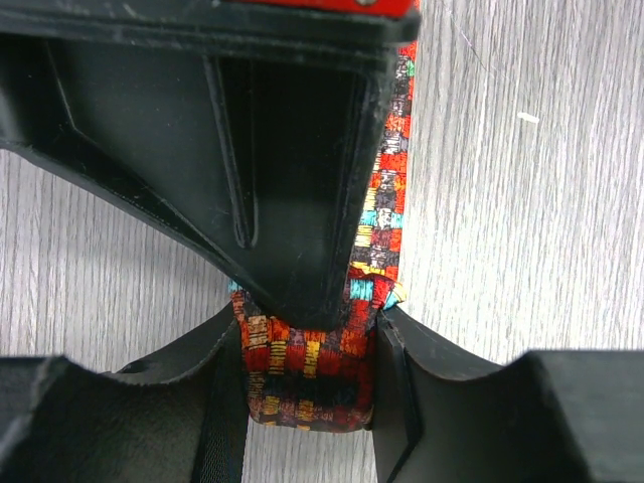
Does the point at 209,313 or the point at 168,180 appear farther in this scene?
the point at 209,313

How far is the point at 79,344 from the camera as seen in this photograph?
15.3 centimetres

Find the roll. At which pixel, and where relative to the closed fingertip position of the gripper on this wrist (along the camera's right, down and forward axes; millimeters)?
(307, 387), offset (-1, 21, -43)

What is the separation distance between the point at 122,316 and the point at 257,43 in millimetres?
135

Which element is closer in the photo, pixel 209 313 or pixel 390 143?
pixel 390 143

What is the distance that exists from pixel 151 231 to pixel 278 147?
0.333 feet

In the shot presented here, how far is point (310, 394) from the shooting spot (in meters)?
0.106

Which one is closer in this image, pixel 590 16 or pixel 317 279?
pixel 317 279

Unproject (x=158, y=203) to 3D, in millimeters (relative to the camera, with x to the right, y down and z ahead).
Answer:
(-34, -8, 82)

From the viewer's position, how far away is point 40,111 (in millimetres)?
67

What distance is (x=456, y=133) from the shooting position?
153 millimetres

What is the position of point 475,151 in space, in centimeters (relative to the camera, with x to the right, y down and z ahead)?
(6.0, -3.6, 15.4)

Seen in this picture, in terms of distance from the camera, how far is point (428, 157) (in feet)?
0.503

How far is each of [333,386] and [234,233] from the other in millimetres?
51

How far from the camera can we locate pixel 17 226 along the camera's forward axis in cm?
15.1

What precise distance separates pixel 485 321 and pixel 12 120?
15.6cm

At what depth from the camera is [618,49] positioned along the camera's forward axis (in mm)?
154

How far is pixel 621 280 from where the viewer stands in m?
0.157
